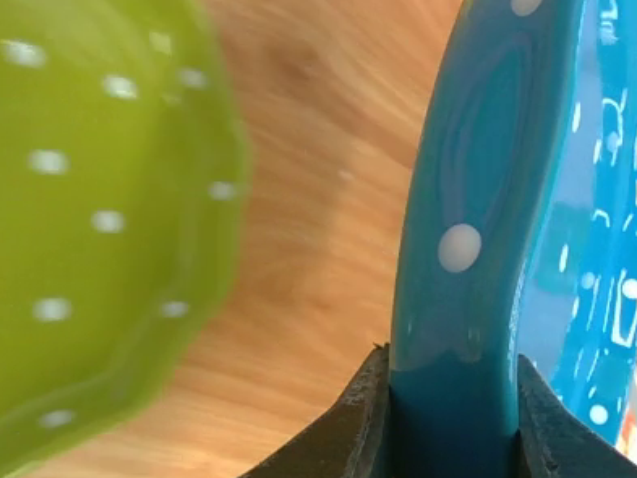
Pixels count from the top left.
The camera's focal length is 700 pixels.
Need to know the nearer one: the point at <393, 216> or the point at <185, 459>.
(A) the point at <185, 459>
(B) the point at <393, 216>
(A) the point at <185, 459>
For the log: distance between the point at <185, 459> and the point at <297, 264>?
(A) 10 centimetres
(B) 17 centimetres
(A) 10 centimetres
Report the depth value at the point at <188, 268>.
(A) 84 centimetres
(B) 28 centimetres
(C) 49 centimetres
(B) 28 centimetres
